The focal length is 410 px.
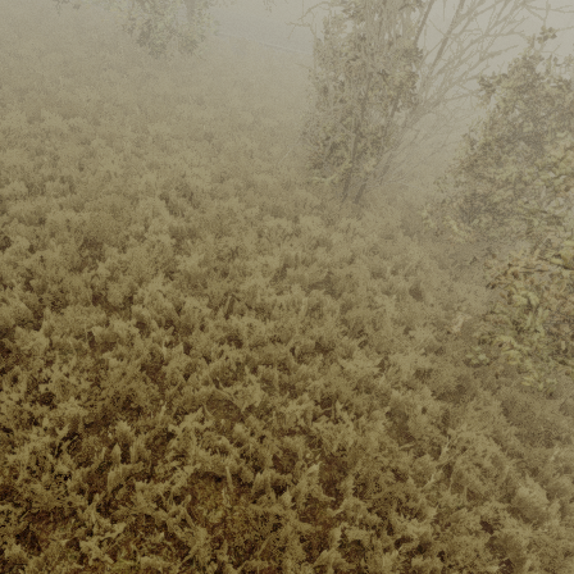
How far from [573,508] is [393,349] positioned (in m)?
2.80

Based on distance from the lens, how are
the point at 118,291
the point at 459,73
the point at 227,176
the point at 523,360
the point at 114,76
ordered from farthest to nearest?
the point at 459,73 > the point at 114,76 > the point at 227,176 > the point at 118,291 > the point at 523,360

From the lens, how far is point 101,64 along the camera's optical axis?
12.9 metres

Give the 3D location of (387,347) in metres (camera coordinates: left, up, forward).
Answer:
(-1.60, -0.95, 6.75)

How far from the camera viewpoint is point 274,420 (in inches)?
212

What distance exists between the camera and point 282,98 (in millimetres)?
14926

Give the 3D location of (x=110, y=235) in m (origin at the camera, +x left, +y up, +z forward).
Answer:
(3.11, 0.93, 7.02)

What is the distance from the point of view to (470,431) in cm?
545

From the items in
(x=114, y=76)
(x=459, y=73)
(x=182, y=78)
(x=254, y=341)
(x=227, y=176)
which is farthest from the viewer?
(x=459, y=73)

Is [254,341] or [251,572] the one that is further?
[254,341]

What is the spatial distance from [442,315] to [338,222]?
3105mm

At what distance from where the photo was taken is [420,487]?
511 centimetres

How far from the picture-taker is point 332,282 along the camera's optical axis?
8.00 m

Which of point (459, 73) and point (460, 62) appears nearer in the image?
point (460, 62)

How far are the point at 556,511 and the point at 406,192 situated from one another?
7802mm

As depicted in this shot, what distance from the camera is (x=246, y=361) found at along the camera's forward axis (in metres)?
6.13

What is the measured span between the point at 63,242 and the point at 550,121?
8.58m

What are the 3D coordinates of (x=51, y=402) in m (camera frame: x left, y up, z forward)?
(2.81, -1.37, 4.84)

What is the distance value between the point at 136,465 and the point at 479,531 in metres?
3.91

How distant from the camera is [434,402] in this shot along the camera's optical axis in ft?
19.6

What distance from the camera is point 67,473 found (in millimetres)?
4103

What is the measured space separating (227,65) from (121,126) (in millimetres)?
7018
